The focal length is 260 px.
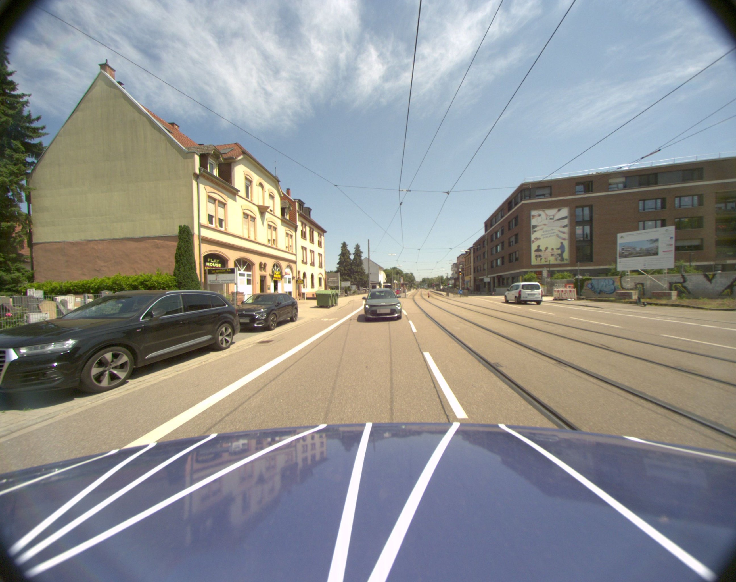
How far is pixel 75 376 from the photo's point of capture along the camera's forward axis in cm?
389

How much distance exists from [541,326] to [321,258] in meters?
35.9

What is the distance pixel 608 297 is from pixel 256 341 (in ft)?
89.3

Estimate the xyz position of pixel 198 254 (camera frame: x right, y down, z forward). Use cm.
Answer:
(-1108, -253, 1677)

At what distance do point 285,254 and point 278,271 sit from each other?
8.05 ft

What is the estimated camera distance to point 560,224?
127ft

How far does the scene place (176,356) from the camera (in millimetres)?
5698

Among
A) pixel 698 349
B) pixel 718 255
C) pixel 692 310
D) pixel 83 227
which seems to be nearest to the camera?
pixel 698 349

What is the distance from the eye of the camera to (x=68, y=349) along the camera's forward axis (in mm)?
3911

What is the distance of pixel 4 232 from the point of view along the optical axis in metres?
16.7

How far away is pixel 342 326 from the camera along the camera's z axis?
39.8 ft

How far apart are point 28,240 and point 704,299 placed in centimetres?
4326

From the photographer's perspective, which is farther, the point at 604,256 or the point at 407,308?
the point at 604,256

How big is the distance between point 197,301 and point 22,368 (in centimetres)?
332

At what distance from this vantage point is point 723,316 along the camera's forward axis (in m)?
11.6

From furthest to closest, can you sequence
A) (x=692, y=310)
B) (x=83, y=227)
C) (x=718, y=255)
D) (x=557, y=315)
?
(x=718, y=255)
(x=83, y=227)
(x=692, y=310)
(x=557, y=315)

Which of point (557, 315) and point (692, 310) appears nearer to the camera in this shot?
point (557, 315)

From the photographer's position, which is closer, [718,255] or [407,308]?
[407,308]

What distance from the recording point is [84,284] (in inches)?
635

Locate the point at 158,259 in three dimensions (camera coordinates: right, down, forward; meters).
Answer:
(-13.72, -2.25, 16.78)

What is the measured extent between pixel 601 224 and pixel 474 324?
135 feet

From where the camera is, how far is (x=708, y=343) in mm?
6700

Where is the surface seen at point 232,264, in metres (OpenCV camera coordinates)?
(-10.64, -2.24, 20.11)
